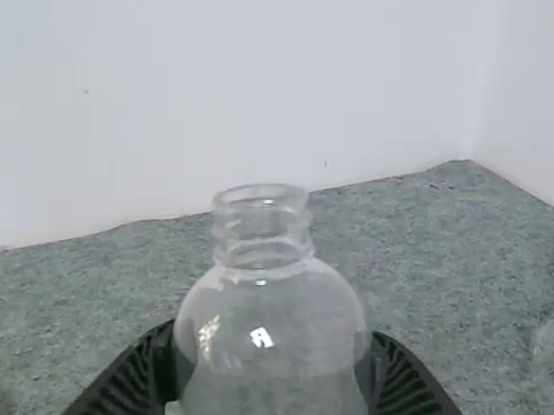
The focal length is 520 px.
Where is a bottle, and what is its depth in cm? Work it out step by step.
Position in the image: (270, 335)
Edges: (175, 345), (369, 345)
Size in the image = 369 - 175 = 194 px
Real size: about 4.4 cm
Distance = focal length * real size / size in the image = 520 * 4.4 / 194 = 11.8 cm
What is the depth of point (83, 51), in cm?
43.3
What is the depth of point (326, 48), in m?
0.52
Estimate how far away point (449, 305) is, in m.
0.41
